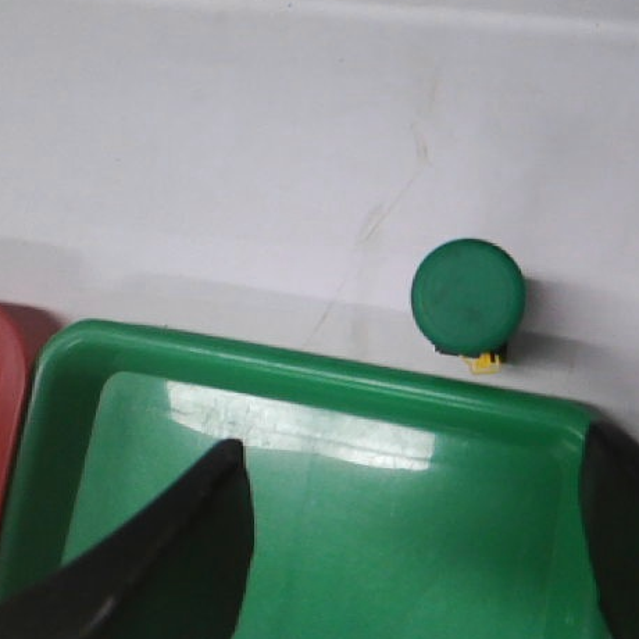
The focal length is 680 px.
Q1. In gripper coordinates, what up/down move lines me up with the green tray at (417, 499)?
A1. Move the gripper 112 mm down.

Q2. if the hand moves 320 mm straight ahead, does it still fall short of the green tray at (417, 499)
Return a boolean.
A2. false

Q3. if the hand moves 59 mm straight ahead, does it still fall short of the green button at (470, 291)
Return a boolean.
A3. true

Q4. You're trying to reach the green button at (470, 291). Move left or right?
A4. Easy: right.

